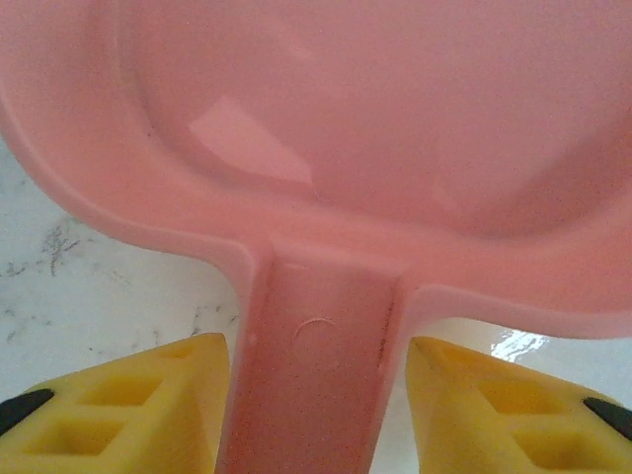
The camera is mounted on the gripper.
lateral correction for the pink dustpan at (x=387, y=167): right
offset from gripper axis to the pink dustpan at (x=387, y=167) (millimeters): 16 to the right, then 42 up
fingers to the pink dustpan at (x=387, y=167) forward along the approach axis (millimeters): 18
